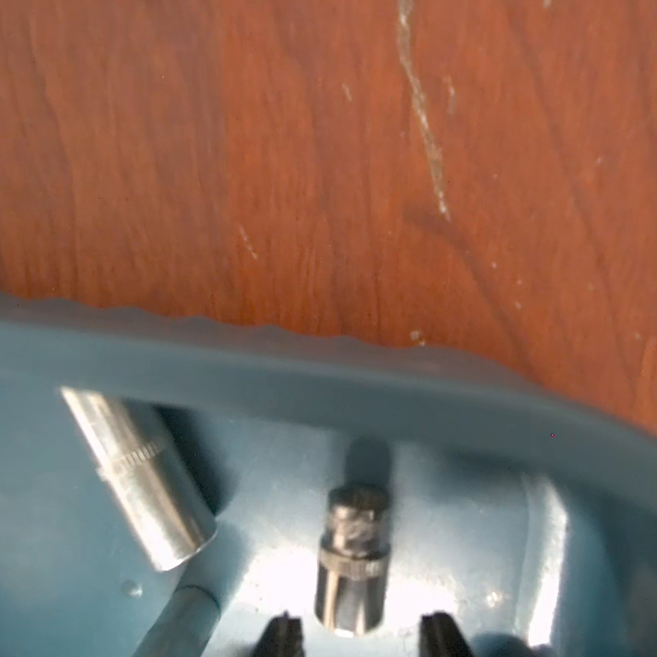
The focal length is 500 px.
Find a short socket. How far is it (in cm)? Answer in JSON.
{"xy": [351, 588], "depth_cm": 11.4}
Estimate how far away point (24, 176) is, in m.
0.111
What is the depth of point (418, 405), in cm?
4.6
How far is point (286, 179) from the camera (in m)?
0.104
